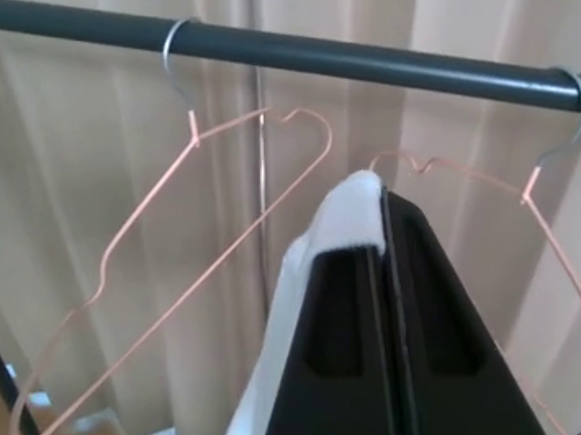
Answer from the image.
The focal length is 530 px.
[request] From the camera, how far is point (x=172, y=324)? [m] Reply in plain English.
[reply] In this image, the depth of point (x=172, y=324) is roughly 1.049 m.
[request] Along the viewing direction, how far away is point (x=439, y=40)? [m] Reply in plain English.
[reply] Relative to the camera, point (x=439, y=40) sits at a depth of 0.610 m.
[request] Is point (x=555, y=385) or is point (x=495, y=147) the farther one from the camera? Reply in plain English.
[reply] When point (x=555, y=385) and point (x=495, y=147) are compared by camera distance, the farther is point (x=555, y=385).
[request] Is point (x=275, y=159) out past 0.36 m from the camera? True or false?
[reply] True
[request] Is point (x=215, y=376) located more distant from the camera compared to point (x=531, y=51)? True or false?
[reply] True
[request] Now find how far point (x=439, y=40) is from point (x=531, y=51). [m] Reply in plain English.
[reply] As the crow flies, point (x=531, y=51) to point (x=439, y=40) is 0.106 m.
[request] Tell me the distance between point (x=172, y=324) and point (x=495, y=147). [m] Reply in plain English.
[reply] Point (x=172, y=324) and point (x=495, y=147) sit about 0.686 m from each other.
